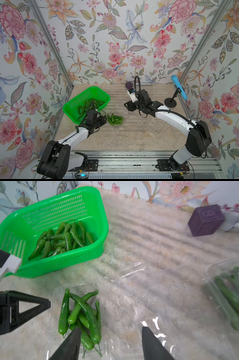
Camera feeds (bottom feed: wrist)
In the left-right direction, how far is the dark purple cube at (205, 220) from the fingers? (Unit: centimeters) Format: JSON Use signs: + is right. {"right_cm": 26.3}
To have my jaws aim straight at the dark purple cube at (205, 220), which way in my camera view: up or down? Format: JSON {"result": "up"}
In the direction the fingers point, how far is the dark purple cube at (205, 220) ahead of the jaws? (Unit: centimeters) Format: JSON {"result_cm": 27.0}
